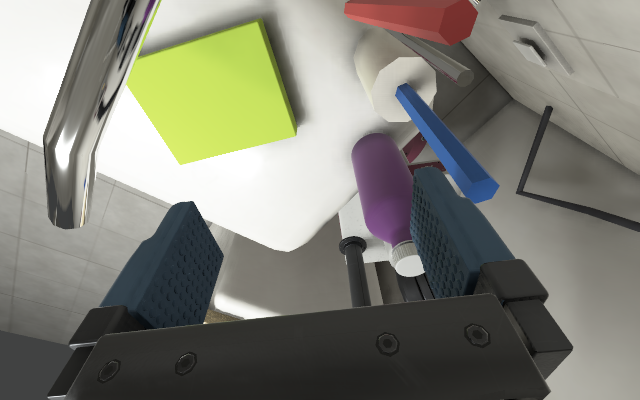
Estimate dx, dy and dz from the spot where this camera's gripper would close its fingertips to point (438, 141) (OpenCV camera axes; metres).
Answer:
(0.077, -0.043, 0.038)

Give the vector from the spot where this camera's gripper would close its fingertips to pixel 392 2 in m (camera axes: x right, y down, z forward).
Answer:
(0.047, -0.121, 0.030)

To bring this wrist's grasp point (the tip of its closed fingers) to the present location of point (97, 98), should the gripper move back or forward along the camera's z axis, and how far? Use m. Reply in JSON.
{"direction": "forward", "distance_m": 0.032}

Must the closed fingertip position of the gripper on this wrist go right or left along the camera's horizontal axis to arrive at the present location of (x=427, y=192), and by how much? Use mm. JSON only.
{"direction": "right", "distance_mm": 45}

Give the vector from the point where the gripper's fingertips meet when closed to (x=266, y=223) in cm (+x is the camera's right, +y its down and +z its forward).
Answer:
(-9.5, 3.6, 39.8)

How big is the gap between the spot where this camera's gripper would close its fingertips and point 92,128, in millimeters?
148

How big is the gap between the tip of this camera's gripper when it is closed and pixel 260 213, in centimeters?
39.6

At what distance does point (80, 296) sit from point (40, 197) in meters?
1.041

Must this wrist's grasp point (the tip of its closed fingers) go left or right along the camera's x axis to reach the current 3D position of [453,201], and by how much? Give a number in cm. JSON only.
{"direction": "right", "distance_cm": 5.1}

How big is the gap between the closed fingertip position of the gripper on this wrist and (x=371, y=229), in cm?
20.1

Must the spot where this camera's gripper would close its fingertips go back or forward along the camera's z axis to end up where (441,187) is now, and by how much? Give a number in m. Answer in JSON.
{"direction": "back", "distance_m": 0.028}

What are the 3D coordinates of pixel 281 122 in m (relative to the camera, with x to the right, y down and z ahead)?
(-0.051, -0.103, 0.374)

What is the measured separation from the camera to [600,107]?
622 mm

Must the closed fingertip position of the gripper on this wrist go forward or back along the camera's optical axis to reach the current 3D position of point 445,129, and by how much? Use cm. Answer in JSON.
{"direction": "forward", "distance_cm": 4.3}

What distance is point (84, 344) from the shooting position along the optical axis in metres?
0.075

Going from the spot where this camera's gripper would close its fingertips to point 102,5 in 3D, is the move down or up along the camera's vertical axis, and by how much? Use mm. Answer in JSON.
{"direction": "up", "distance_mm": 108}

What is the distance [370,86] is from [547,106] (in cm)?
99.9

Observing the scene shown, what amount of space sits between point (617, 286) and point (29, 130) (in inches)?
51.10

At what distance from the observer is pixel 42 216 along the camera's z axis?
170.7cm

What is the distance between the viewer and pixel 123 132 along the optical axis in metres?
0.409
